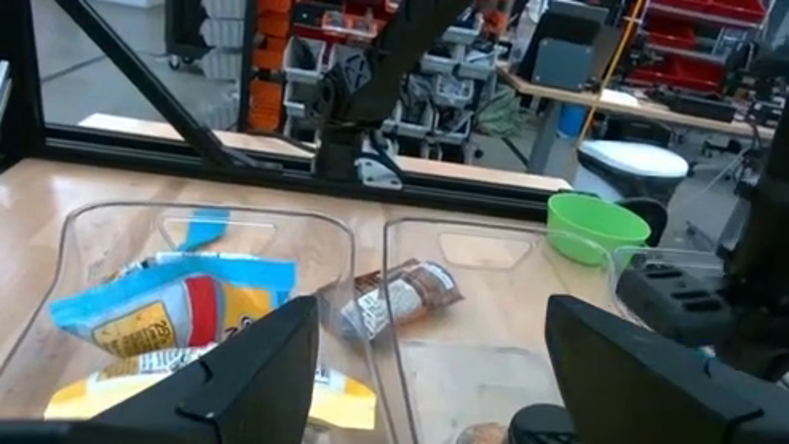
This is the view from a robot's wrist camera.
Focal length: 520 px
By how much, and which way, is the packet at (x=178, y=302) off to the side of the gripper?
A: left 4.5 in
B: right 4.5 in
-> A
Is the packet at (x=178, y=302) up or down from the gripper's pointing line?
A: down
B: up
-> A
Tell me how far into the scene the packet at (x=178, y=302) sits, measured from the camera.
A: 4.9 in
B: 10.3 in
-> B
